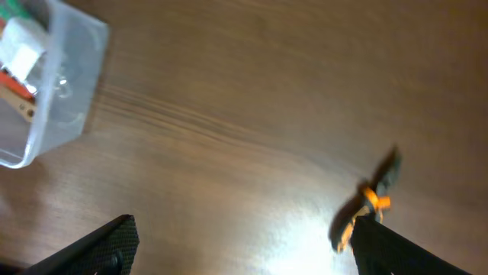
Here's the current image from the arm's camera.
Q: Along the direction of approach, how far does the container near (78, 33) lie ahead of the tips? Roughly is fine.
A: Roughly 0.21 metres.
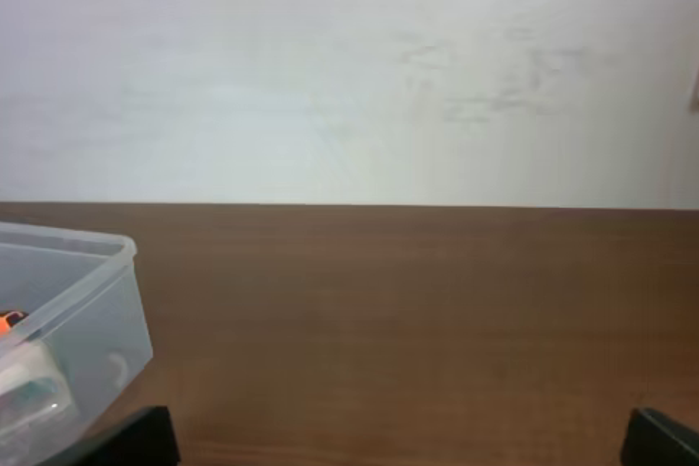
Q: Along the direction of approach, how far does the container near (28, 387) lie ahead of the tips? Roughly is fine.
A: Roughly 0.13 metres.
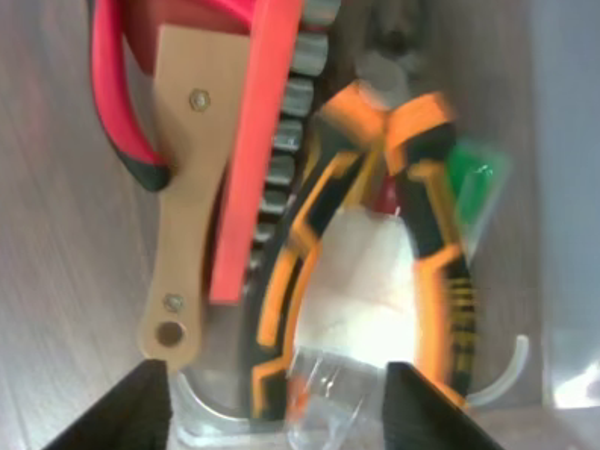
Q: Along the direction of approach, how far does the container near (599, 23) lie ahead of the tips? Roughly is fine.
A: Roughly 0.12 metres.
